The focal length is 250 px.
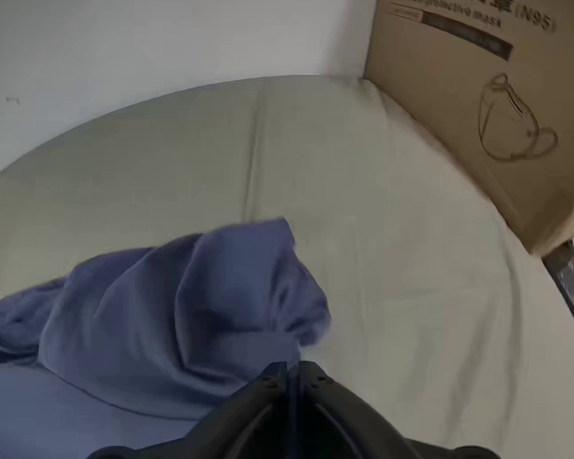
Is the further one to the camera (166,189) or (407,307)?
(166,189)

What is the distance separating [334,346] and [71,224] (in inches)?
13.19

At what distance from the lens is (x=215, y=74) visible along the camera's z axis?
0.520m

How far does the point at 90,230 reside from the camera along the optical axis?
23.9 centimetres

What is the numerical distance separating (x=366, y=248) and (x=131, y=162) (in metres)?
0.333

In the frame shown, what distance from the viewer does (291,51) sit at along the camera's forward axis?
1.704ft

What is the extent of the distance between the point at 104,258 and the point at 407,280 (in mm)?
296

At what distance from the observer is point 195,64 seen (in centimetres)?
48.5

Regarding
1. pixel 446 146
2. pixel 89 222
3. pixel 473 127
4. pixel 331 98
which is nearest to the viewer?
pixel 89 222

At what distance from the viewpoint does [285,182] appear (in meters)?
0.283

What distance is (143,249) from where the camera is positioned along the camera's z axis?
8.75 inches

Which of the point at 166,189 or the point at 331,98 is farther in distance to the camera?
the point at 331,98

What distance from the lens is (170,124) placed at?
15.21 inches

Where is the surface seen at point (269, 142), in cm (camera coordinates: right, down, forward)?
(-2.4, -12.0, 33.7)

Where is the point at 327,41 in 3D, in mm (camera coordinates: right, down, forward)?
(96, -469, 513)

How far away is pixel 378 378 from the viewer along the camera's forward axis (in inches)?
6.06

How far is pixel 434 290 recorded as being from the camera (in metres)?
0.200

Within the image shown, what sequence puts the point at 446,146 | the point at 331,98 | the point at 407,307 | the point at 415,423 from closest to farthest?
the point at 415,423
the point at 407,307
the point at 446,146
the point at 331,98

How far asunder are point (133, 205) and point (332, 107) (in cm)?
36.5

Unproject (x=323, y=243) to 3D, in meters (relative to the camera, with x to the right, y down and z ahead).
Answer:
(0.034, 0.012, 0.230)

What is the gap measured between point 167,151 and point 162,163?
0.098ft

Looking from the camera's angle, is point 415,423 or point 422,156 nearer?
point 415,423

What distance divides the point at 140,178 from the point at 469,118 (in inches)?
19.51
